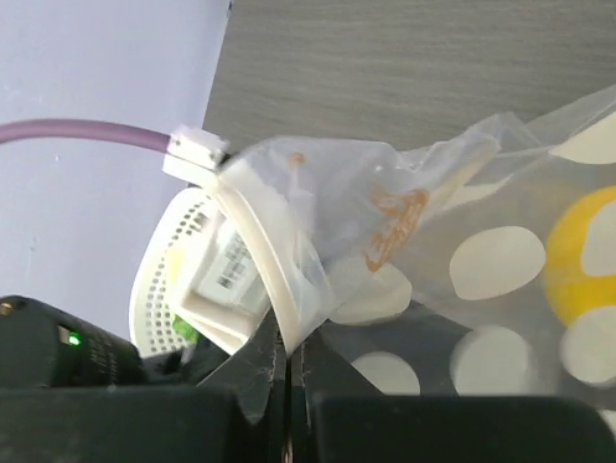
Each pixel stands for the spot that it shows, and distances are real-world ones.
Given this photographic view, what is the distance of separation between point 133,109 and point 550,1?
0.54 m

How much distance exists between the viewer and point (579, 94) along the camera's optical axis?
13.13 inches

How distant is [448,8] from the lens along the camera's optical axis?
1.361 ft

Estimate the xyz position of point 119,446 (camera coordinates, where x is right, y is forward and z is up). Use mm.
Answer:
(-13, 31, -14)

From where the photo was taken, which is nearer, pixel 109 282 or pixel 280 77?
pixel 280 77

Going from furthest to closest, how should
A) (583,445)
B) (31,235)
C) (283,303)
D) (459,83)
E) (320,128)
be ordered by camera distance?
1. (31,235)
2. (320,128)
3. (459,83)
4. (283,303)
5. (583,445)

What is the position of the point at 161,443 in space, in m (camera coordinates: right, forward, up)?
(-0.010, 0.031, -0.014)

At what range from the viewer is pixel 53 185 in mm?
653

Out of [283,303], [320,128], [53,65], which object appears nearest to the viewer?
[283,303]

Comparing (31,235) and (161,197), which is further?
(161,197)

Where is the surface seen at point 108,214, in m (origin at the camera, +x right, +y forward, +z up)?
(-0.295, 0.713, 0.025)

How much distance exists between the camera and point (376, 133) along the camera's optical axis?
459mm

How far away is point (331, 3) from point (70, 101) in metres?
0.36

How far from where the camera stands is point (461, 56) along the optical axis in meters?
0.40

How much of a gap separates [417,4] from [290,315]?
0.40 meters

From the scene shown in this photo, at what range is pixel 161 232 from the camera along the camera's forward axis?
1.895 ft

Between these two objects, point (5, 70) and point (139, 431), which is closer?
point (139, 431)

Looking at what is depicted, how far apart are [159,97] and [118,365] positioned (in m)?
0.58

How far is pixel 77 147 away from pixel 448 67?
0.49m

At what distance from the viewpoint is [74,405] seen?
0.109 feet

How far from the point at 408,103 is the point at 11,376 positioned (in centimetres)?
37.3

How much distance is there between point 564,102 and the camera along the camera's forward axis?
34.0cm

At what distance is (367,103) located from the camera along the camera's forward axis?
47.0 cm
